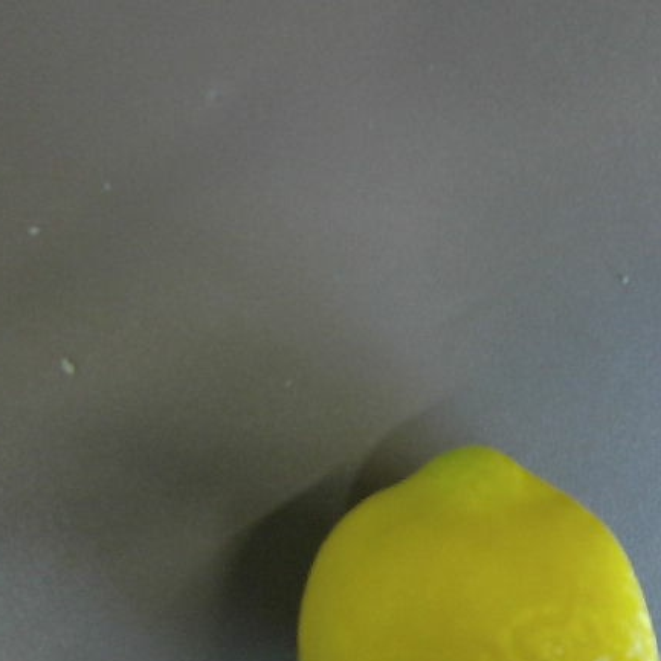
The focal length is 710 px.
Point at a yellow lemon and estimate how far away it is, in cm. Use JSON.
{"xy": [473, 603], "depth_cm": 10.8}
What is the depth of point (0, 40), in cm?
13.8
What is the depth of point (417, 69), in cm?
14.3
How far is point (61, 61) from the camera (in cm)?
13.9
